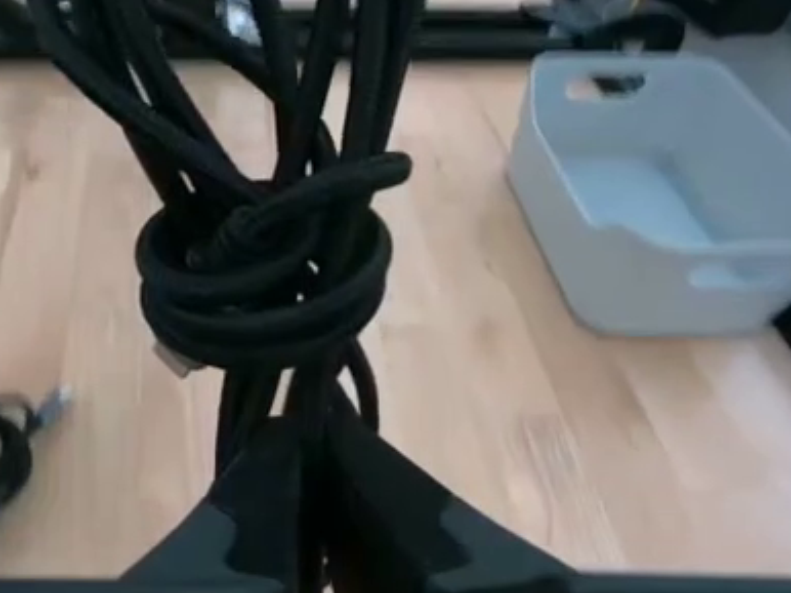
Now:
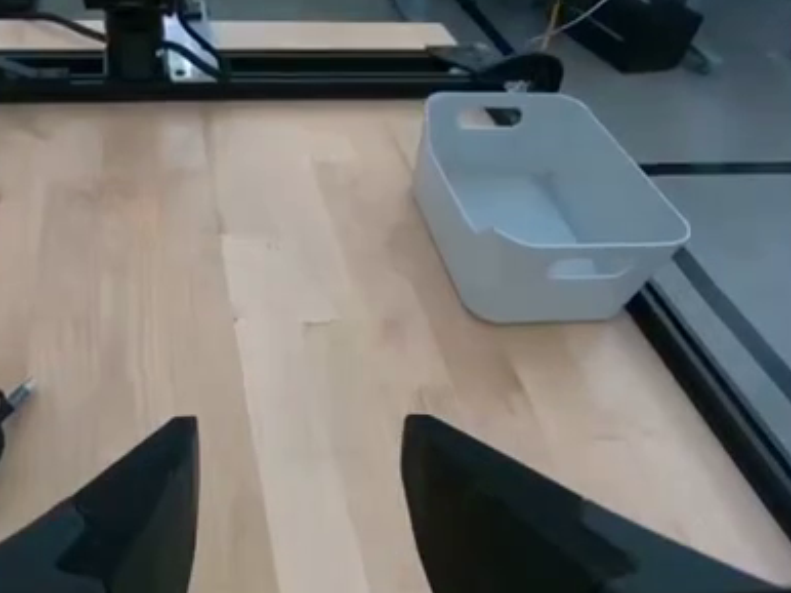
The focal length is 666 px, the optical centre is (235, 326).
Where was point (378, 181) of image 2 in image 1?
[466, 160]
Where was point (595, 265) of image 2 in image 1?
[746, 271]
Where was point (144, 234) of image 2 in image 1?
hidden
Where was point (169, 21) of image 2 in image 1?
out of view
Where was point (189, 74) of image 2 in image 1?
[251, 34]
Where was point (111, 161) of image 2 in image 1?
hidden
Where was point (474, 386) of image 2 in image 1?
[585, 413]
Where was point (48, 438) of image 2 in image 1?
[83, 458]
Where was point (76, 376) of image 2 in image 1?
[117, 384]
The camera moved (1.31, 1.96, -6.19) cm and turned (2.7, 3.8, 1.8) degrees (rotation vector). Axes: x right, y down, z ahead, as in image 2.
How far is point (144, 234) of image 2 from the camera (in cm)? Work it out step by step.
Same point in image 1: hidden, so can't triangulate
Depth ≈ 51.1 cm
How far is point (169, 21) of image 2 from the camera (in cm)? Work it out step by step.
Same point in image 1: out of view, so can't triangulate
Depth ≈ 65.9 cm
